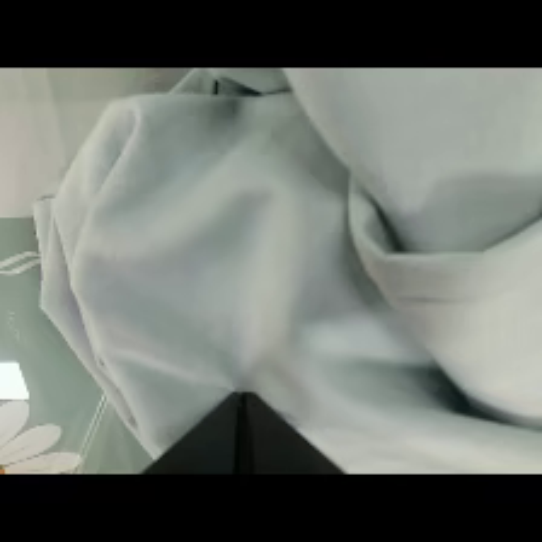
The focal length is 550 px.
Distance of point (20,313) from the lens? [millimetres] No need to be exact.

The camera is 252 millimeters from point (20,313).

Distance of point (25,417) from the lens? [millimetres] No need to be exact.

The camera is 284 millimeters from point (25,417).

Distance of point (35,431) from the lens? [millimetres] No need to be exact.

The camera is 288 millimeters from point (35,431).

